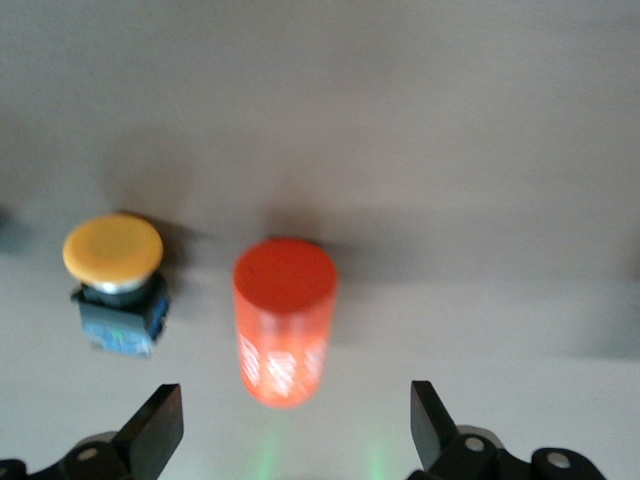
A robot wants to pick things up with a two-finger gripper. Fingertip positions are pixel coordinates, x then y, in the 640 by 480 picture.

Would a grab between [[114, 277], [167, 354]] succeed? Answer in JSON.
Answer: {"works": false, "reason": "finger_hits_object"}

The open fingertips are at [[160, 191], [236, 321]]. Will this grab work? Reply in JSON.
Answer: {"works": false, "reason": "misses"}

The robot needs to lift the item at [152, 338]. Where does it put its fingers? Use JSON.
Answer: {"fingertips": [[66, 211], [169, 329]]}

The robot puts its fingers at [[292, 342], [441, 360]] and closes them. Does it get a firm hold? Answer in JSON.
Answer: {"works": false, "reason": "finger_hits_object"}

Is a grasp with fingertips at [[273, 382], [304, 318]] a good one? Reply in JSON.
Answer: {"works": false, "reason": "finger_hits_object"}

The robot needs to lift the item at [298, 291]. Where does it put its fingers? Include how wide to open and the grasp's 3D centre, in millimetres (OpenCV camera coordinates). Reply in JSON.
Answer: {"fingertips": [[225, 308], [349, 320]], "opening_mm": 64, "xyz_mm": [-18, 36, 198]}

